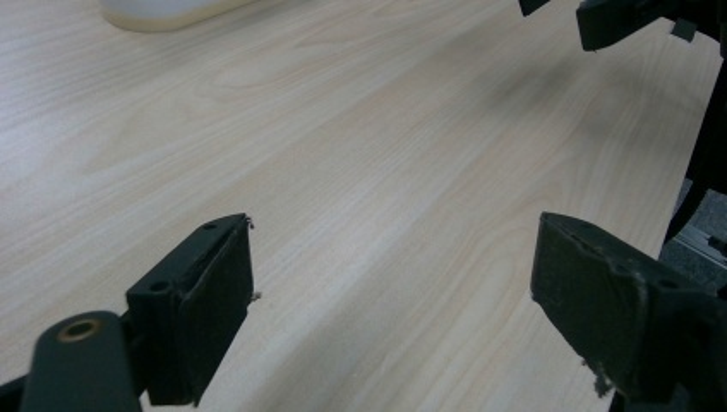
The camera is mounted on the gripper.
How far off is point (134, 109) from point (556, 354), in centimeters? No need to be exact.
Roughly 25 centimeters in a straight line.
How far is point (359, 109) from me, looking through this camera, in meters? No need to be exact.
0.24 meters or so.
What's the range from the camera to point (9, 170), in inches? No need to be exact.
That's 7 inches.
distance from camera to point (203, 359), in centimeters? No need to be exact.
It's roughly 7 centimeters from the lens.
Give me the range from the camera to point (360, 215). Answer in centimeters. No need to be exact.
The depth is 19 centimeters.
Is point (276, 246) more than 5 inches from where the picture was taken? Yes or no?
Yes.
